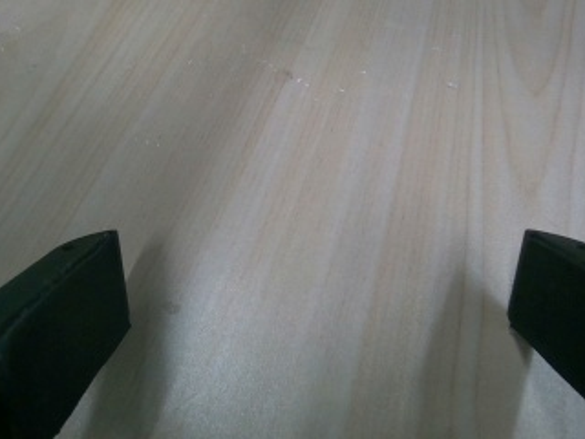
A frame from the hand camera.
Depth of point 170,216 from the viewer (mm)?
108

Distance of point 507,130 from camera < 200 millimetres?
yes

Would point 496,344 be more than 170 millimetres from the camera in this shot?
no

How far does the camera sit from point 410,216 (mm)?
111

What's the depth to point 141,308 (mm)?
96

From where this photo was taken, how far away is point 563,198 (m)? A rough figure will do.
0.12

